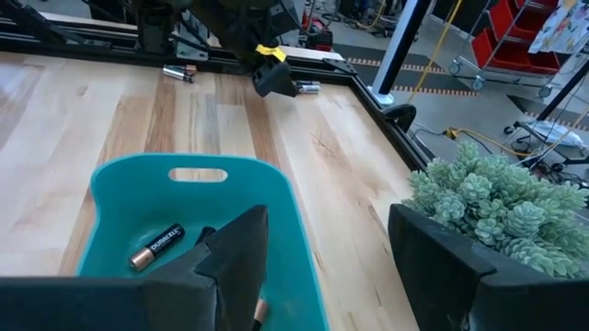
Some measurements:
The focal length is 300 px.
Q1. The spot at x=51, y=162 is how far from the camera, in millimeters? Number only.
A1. 304

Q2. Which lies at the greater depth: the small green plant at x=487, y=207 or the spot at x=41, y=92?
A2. spot at x=41, y=92

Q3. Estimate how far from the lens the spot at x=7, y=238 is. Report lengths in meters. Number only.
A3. 0.238

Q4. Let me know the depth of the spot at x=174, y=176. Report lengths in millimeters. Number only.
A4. 327

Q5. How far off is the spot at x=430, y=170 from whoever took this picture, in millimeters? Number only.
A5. 274

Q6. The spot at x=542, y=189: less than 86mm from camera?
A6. No.

